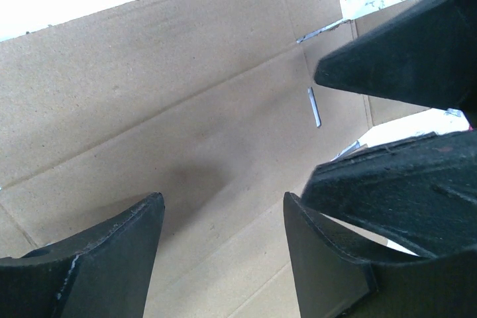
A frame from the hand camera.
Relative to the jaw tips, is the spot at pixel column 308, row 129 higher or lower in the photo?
higher
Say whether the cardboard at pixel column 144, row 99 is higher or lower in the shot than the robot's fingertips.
higher
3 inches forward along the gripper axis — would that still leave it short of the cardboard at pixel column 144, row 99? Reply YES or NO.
NO
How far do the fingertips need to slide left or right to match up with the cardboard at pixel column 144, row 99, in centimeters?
left by 3.7 centimeters
